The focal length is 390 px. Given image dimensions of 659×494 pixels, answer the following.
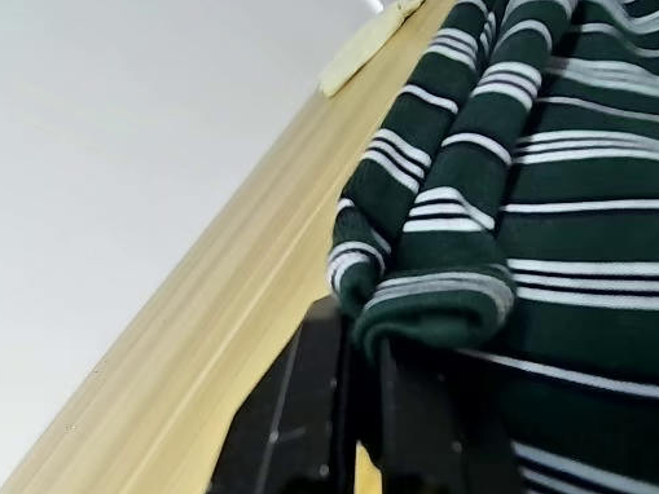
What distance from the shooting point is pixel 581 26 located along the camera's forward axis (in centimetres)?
12.7

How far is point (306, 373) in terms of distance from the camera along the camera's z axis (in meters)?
0.061

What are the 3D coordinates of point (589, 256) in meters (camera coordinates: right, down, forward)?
(0.053, 0.002, 0.076)

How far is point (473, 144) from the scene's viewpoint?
0.310 feet

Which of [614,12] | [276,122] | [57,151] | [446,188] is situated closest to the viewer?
[446,188]

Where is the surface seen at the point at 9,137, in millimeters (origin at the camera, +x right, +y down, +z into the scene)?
(-382, -131, 505)

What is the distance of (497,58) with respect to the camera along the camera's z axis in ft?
0.373

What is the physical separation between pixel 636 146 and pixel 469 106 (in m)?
0.041

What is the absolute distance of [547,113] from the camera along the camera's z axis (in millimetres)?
108

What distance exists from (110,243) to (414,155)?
0.553 metres

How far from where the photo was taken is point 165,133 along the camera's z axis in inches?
23.36

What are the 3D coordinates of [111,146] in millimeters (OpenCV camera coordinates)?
(-292, -136, 559)

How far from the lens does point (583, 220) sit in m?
0.081

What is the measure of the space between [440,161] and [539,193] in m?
0.025

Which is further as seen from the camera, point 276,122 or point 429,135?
point 276,122

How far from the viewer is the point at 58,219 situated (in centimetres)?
52.7

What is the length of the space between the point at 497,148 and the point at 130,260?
0.568 metres

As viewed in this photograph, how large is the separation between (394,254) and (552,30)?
96 millimetres

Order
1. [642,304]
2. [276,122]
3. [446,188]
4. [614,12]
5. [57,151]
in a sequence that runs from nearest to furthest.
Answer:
[642,304] → [446,188] → [614,12] → [57,151] → [276,122]

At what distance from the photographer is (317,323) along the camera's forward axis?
0.232 ft

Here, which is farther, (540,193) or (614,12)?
(614,12)

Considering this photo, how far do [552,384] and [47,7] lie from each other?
0.690 m
